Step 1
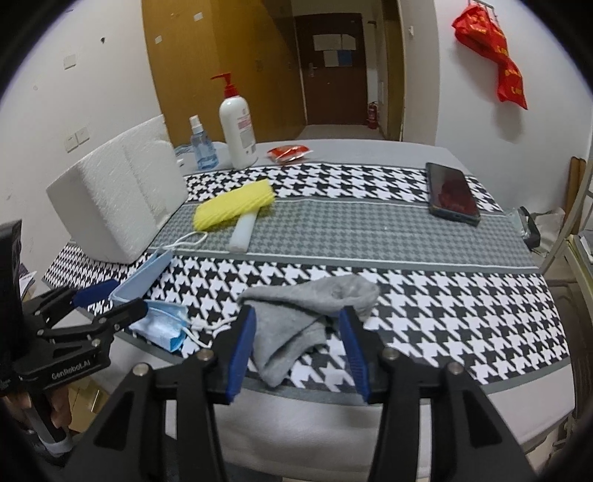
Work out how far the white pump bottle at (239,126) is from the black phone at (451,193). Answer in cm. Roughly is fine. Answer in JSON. {"value_cm": 37}
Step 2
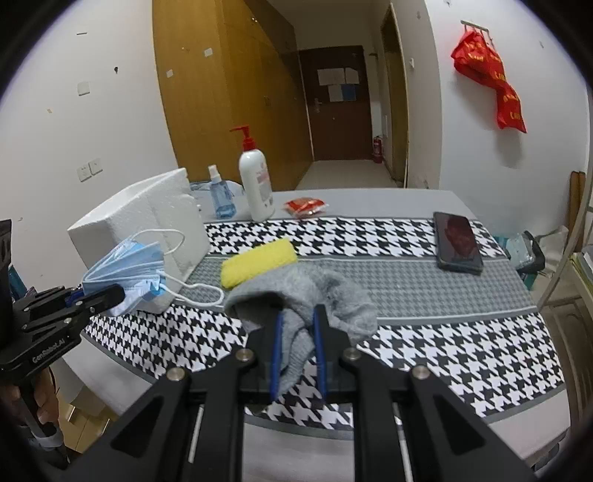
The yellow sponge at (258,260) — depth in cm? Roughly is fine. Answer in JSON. {"value_cm": 32}
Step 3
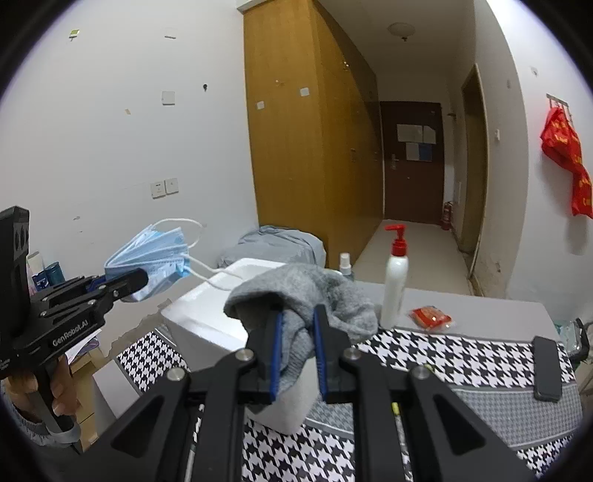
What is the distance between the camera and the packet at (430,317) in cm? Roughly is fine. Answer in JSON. {"value_cm": 37}
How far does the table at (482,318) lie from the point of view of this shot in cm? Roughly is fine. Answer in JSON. {"value_cm": 36}
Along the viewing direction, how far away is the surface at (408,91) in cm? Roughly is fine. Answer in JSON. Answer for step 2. {"value_cm": 135}
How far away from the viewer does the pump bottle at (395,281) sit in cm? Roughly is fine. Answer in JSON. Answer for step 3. {"value_cm": 36}
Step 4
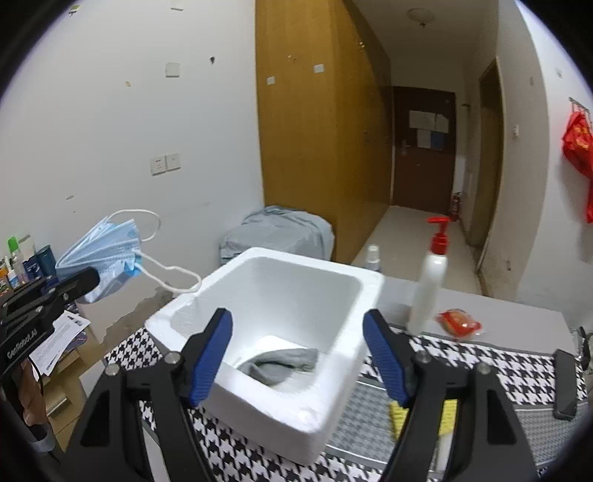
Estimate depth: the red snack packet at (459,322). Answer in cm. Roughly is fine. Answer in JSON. {"value_cm": 31}
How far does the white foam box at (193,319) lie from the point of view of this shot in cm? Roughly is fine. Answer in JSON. {"value_cm": 20}
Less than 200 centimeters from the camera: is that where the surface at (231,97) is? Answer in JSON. {"value": true}
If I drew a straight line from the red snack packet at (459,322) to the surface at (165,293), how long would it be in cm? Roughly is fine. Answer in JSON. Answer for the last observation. {"value_cm": 130}
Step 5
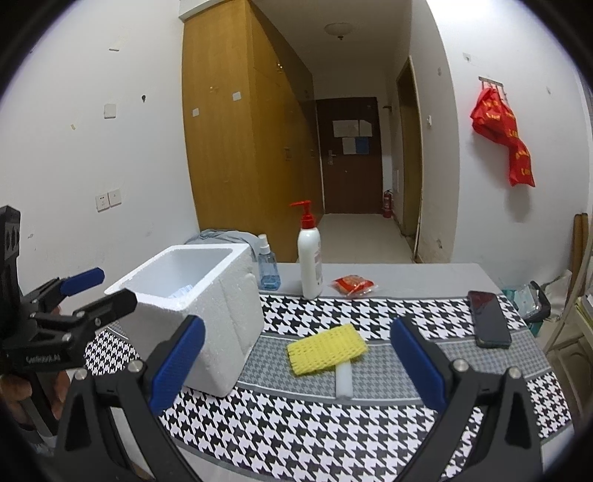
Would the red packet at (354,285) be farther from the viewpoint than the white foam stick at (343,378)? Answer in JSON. {"value": true}
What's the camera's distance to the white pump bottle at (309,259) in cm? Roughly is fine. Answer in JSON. {"value_cm": 43}
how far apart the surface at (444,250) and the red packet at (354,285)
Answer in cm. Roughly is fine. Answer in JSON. {"value_cm": 125}
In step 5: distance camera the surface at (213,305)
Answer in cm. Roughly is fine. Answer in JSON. {"value_cm": 24}
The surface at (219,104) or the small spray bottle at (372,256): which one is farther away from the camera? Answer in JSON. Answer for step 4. {"value": "surface at (219,104)"}
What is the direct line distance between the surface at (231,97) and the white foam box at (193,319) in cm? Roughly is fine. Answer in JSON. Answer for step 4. {"value_cm": 144}
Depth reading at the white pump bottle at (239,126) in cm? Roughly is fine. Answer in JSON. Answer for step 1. {"value_cm": 36}
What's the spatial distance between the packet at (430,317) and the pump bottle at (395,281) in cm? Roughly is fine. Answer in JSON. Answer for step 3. {"value_cm": 12}
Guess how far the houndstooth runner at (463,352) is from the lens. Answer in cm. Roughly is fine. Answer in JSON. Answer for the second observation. {"value_cm": 17}
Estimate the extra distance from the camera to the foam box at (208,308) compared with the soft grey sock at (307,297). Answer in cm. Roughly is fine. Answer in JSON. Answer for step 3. {"value_cm": 18}
